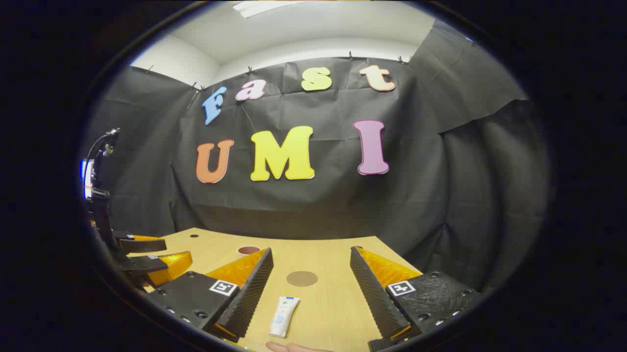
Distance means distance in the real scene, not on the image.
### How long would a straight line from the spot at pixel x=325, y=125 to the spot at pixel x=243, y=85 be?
857 mm

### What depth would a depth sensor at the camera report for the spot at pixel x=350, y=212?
745 mm

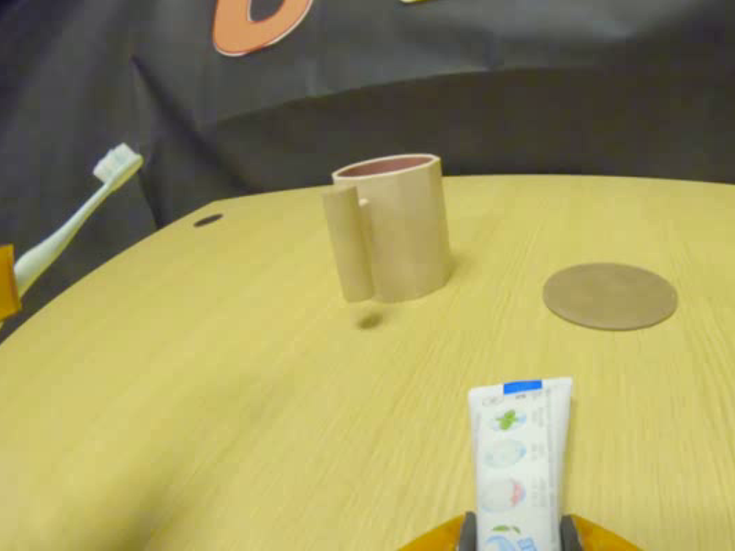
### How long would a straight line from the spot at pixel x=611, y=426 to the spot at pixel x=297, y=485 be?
144 mm

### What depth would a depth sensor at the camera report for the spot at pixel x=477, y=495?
130 mm

